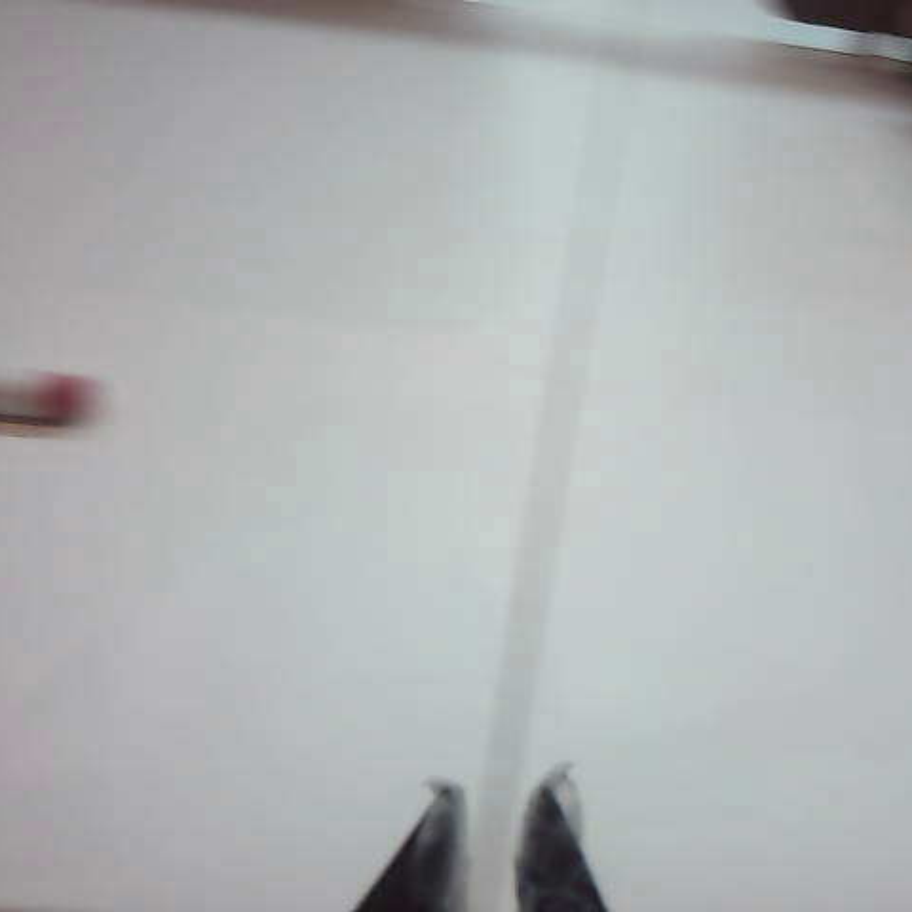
- The marker at pixel (29, 399) sideways from the fingers: how far, in meters? Reply in plain English.
- Something like 0.170 meters left.
- How far forward of the tool tip is the marker at pixel (29, 399), along the tool axis, in meters? Reply in plain English.
- 0.179 meters.
